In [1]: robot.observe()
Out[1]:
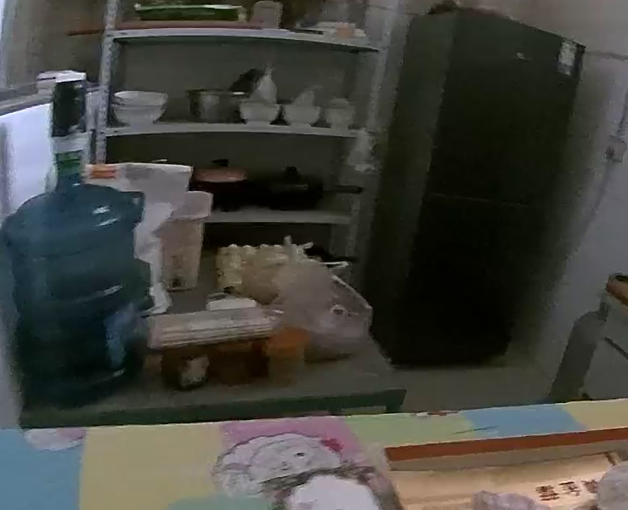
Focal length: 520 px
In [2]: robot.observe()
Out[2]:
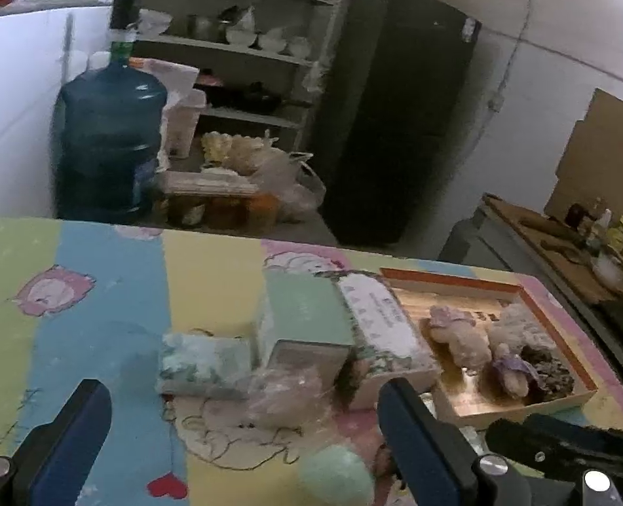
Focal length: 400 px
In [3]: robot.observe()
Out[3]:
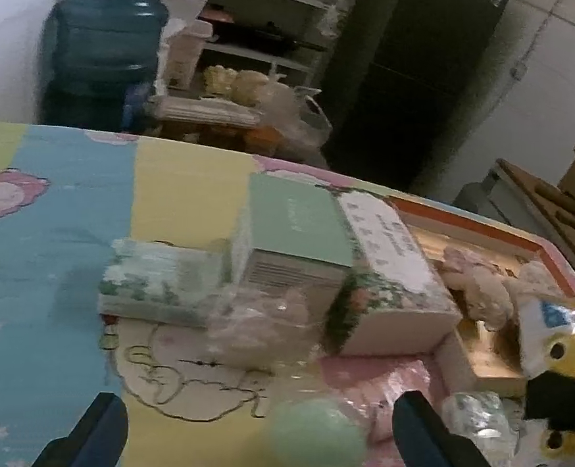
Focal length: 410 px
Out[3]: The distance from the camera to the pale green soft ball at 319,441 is 0.2 m.
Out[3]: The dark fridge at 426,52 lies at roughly 1.8 m from the camera.
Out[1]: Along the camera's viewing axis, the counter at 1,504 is 0.3 m out.
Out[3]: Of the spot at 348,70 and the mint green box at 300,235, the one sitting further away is the spot at 348,70.
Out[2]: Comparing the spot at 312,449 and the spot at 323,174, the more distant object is the spot at 323,174.
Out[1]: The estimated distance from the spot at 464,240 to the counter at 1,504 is 1.9 m.
